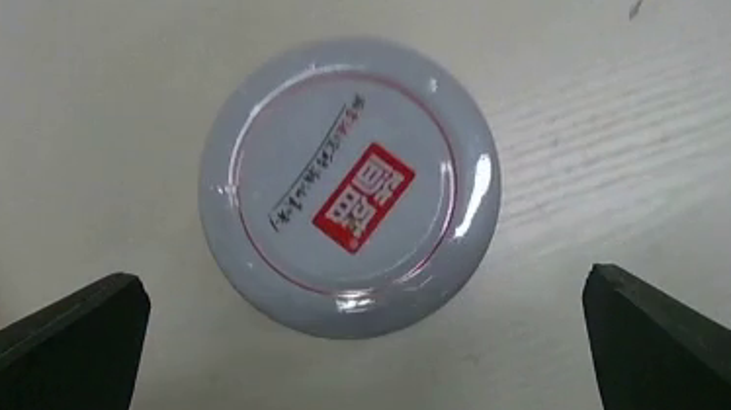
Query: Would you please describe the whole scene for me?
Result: A shiny, pale grey round object with printed markings rests on a light-coloured surface with a faint grain. Two dark gripper fingers reach in from the lower left and lower right corners.
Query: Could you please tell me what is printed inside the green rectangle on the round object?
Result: The rectangle is red, not green.
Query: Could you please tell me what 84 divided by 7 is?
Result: It is 12.
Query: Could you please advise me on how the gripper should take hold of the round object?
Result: Close the jaws gently on opposite sides of its rim, as its shiny surface may be slippery.
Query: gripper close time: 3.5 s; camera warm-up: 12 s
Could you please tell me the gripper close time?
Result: The gripper close time is 3.5 seconds.
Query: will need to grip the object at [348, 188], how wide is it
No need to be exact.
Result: Roughly 0.06 metres
